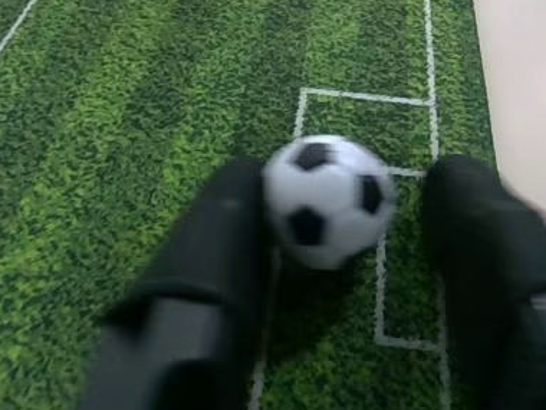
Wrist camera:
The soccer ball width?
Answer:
19 millimeters
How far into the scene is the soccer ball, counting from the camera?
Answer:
81 millimeters
